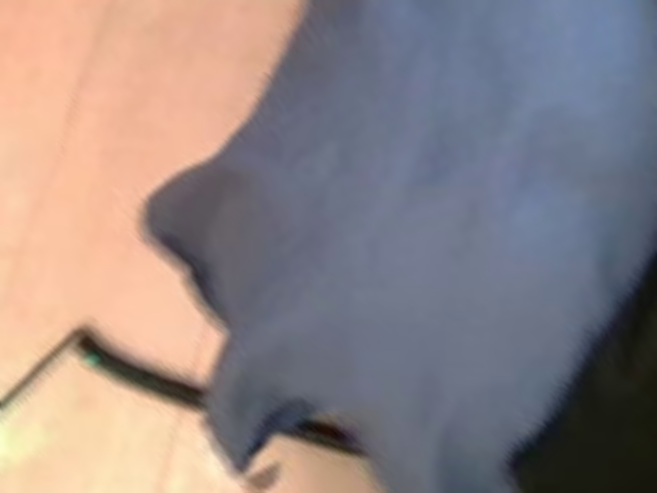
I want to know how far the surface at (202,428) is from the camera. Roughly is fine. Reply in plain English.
88 cm or so.

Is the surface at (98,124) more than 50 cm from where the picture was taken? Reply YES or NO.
YES

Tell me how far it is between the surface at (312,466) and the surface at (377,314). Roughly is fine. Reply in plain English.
About 55 cm, straight-line.

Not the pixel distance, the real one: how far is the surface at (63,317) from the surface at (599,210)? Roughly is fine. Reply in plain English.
Straight line: 68 cm.

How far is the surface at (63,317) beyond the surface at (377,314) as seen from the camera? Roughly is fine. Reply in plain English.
Close to 55 cm.

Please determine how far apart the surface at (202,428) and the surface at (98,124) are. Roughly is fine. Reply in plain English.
approx 33 cm

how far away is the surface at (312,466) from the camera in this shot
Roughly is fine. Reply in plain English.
Somewhere near 87 cm.

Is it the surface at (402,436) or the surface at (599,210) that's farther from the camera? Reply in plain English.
The surface at (402,436) is the more distant one.

